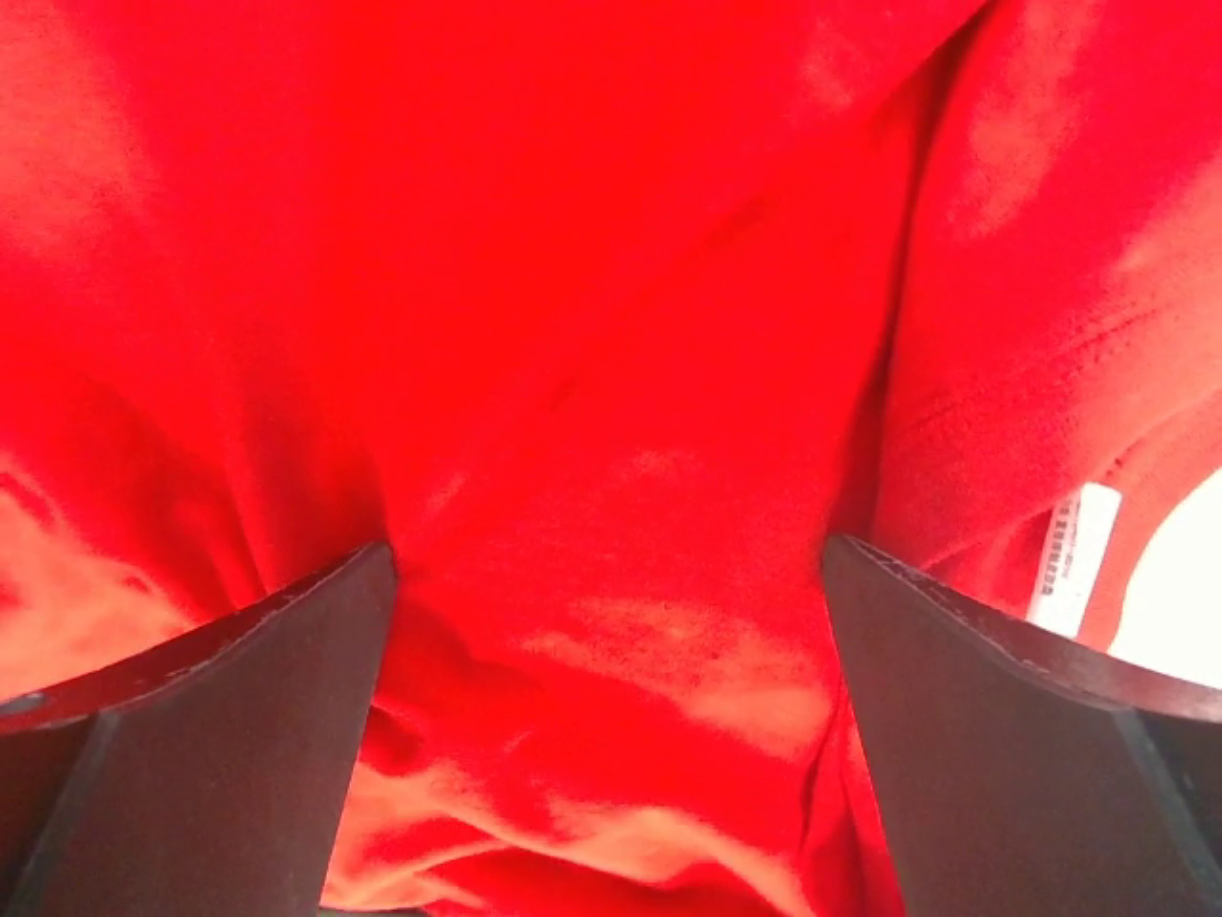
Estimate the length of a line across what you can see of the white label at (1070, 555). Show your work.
Physical size ≈ 1.0 cm
Opposite edges: (1043, 547), (1098, 565)
Apparent size = sqrt((1098 - 1043)^2 + (565 - 547)^2) = 58 px
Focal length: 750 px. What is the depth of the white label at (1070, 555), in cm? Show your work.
Distance = focal length * physical size / apparent size = 750 * 1.0 / 58 = 12.9 cm
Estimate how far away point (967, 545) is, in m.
0.13
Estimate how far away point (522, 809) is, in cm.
17.0
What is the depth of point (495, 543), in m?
0.15
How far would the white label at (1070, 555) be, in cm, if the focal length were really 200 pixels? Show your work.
Distance = focal length * physical size / apparent size = 200 * 1.0 / 58 = 3.4 cm
